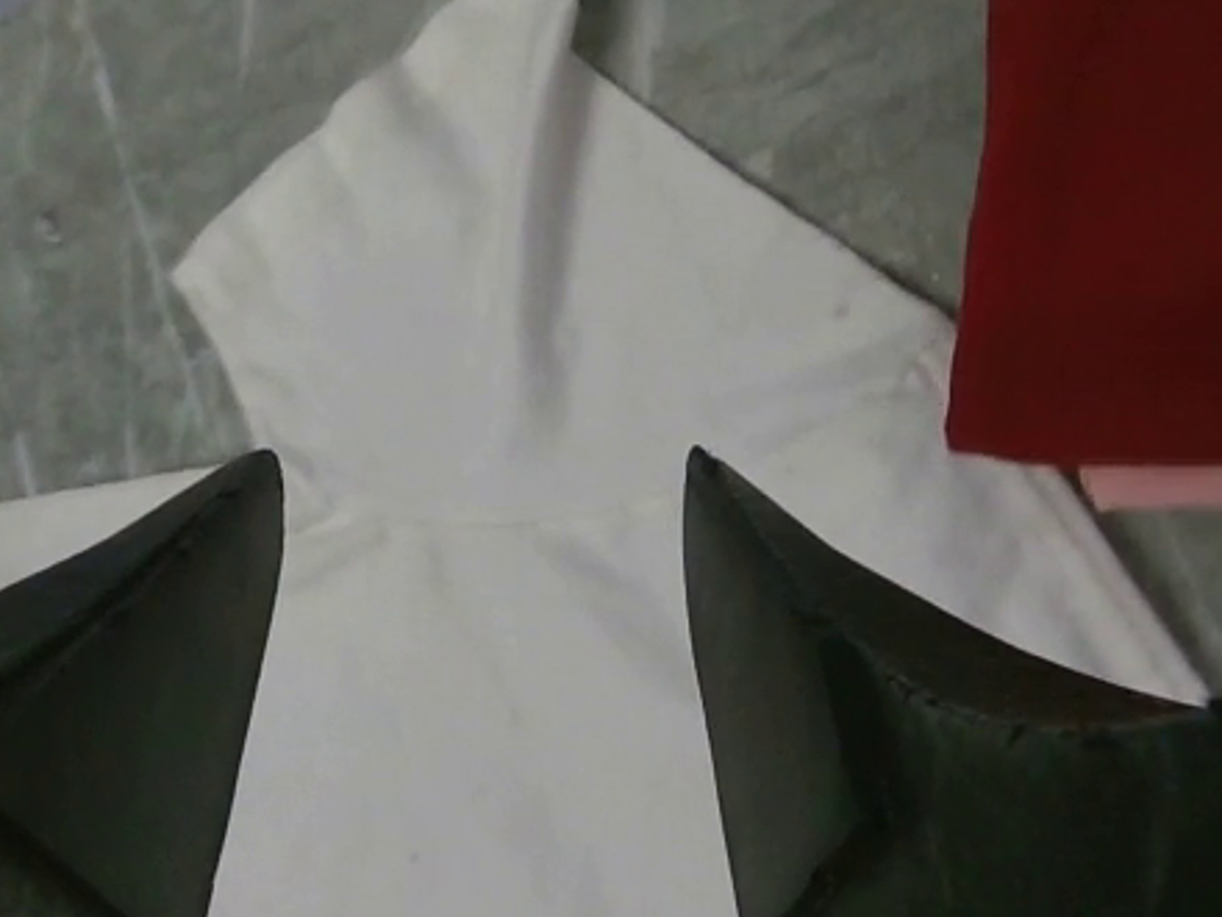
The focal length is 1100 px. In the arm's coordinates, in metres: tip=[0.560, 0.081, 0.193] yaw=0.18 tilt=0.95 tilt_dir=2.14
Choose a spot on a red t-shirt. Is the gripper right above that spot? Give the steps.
Red t-shirt: at (1176, 73)
Where the gripper would land: (797, 399)
Gap right in the image ≈ 0.086 m
Gap up in the image ≈ 0.070 m
Image right, in the arm's axes = (cos(yaw), sin(yaw)) = (cos(0.18), sin(0.18)) = (0.984, 0.179)
Image up, in the arm's axes = (-sin(yaw), cos(yaw)) = (-0.179, 0.984)
Move = gap right * image right + gap up * image up = 0.086 * (0.984, 0.179) + 0.070 * (-0.179, 0.984) = (0.072, 0.084) m
New position = tip + move = (0.560, 0.081) + (0.072, 0.084) = (0.632, 0.165) m
Length of the move = sqrt(0.072^2 + 0.084^2) = 0.111 m
Lined up (within 0.02 m)? 0.111 >= 0.02, so no
